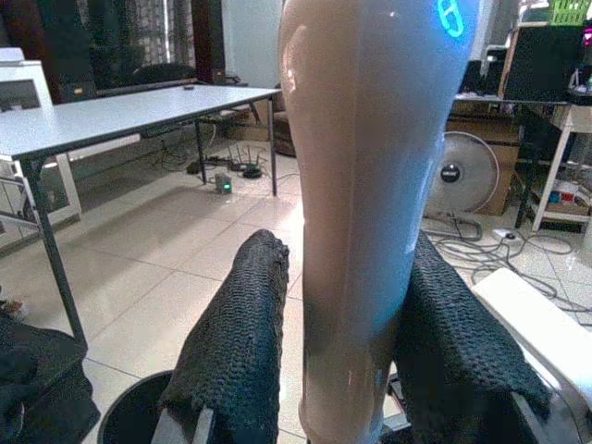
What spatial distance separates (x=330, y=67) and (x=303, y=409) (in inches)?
3.39

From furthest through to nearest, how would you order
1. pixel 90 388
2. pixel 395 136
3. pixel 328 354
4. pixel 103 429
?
1. pixel 90 388
2. pixel 103 429
3. pixel 328 354
4. pixel 395 136

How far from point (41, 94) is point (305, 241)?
6.128ft

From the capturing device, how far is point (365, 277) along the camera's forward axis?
0.211 ft

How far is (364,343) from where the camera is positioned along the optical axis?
73 mm

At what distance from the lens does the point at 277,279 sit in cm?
7.7

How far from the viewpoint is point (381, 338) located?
0.236ft

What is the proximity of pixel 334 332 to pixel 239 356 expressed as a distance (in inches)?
0.89

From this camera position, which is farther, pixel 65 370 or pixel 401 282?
pixel 65 370

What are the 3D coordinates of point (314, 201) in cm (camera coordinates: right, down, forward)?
(0.3, -0.4, 6.2)

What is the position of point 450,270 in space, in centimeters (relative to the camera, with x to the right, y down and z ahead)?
(3.0, 0.9, 7.4)

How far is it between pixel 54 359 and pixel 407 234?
3.458ft

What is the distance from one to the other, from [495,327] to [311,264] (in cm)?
3.2

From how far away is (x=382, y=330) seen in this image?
0.07 m

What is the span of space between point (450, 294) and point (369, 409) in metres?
0.04

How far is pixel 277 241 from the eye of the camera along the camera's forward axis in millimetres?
87

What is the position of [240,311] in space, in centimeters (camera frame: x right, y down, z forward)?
(-1.0, 1.5, 6.5)

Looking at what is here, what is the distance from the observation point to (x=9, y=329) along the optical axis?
3.082ft

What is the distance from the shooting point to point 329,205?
60 mm

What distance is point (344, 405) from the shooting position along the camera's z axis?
0.287 feet

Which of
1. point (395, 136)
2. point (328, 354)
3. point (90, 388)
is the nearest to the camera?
point (395, 136)

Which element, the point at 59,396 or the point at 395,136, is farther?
the point at 59,396

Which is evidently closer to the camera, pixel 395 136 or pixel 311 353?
pixel 395 136
